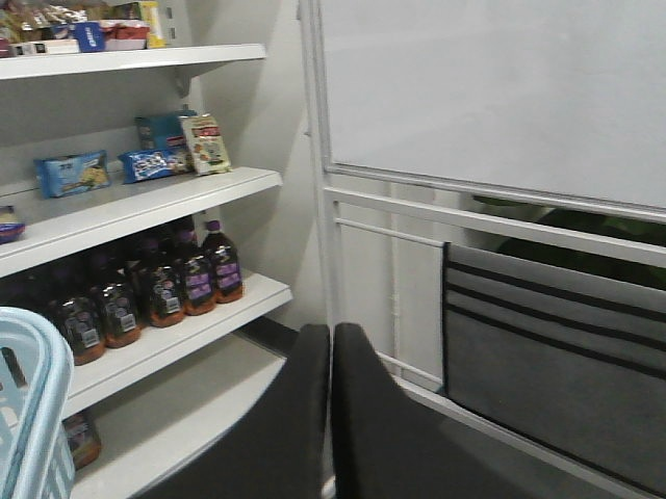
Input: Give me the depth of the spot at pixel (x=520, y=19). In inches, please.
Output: 24.5 inches
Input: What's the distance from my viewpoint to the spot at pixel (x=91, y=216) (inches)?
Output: 39.2 inches
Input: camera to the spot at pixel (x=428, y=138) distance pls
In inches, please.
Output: 29.7 inches
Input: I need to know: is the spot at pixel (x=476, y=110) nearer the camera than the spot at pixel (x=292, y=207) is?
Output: yes
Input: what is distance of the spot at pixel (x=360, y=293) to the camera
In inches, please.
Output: 55.0 inches
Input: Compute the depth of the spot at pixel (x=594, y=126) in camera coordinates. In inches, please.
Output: 23.8 inches
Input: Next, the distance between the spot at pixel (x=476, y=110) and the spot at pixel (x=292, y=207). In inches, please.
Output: 35.2 inches
